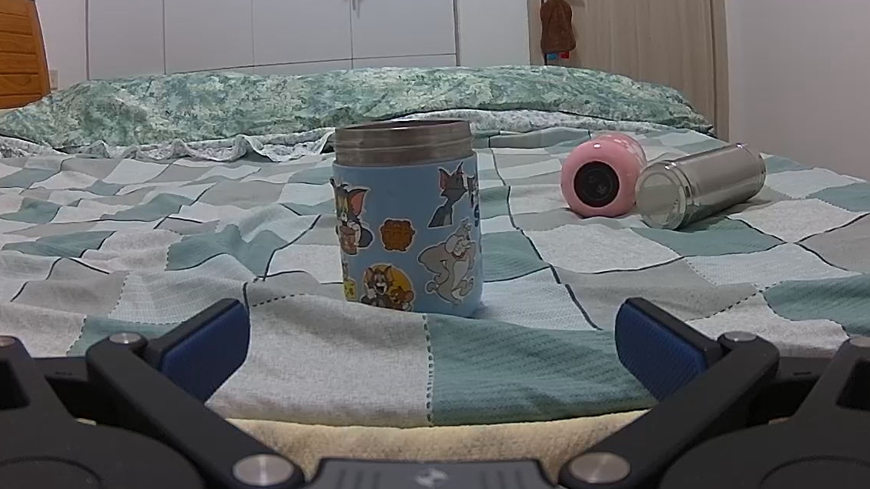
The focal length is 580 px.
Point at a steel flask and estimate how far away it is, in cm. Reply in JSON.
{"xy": [700, 184], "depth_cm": 48.2}
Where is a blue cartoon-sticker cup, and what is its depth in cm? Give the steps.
Position in the image: (408, 212)
Opposite edges: (336, 224), (478, 215)
Size in the image = √((478 − 336)² + (224 − 215)²) = 142 px
True size ≈ 7.7 cm
Distance = focal length × true size ÷ size in the image = 580 × 7.7 ÷ 142 = 31.5 cm
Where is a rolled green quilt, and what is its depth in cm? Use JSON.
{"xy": [359, 102], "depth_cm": 119.4}
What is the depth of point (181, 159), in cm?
106.0
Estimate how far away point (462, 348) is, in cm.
25.8
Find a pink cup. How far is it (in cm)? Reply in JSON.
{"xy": [602, 173], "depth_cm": 54.5}
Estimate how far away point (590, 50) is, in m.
2.370
